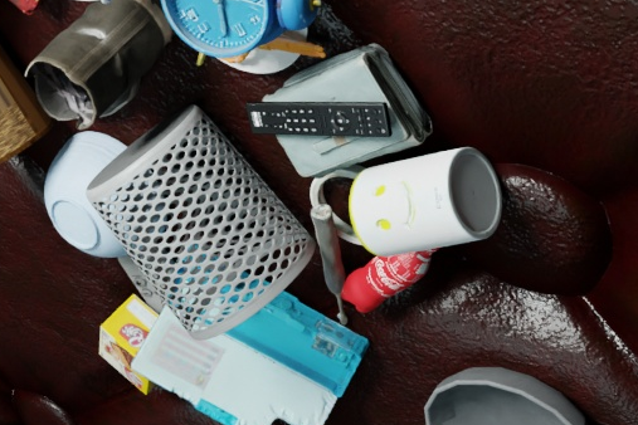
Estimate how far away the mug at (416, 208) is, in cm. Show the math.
Edges: (349, 218), (501, 187)
Physical span across the line of sight ~ 13.5 cm
Apparent span = sqrt((501 - 349)**2 + (218 - 187)**2) = 155 px
Focal length ~ 1150 px
Depth = focal length * physical span / apparent span = 1150 * 13.5 / 155 = 100.2 cm
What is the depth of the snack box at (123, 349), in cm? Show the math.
Edges: (136, 295), (129, 382)
Physical span across the line of sight ~ 10.8 cm
Apparent span = sqrt((136 - 129)**2 + (382 - 295)**2) = 87 px
Depth = focal length * physical span / apparent span = 1150 * 10.8 / 87 = 142.8 cm
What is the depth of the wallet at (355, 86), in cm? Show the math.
Edges: (256, 132), (404, 79)
Physical span across the line of sight ~ 13.9 cm
Apparent span = sqrt((404 - 256)**2 + (132 - 79)**2) = 157 px
Depth = focal length * physical span / apparent span = 1150 * 13.9 / 157 = 101.8 cm
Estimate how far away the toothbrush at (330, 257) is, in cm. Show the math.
Edges: (321, 204), (346, 323)
Physical span across the line of sight ~ 12.3 cm
Apparent span = sqrt((346 - 321)**2 + (323 - 204)**2) = 122 px
Depth = focal length * physical span / apparent span = 1150 * 12.3 / 122 = 115.9 cm
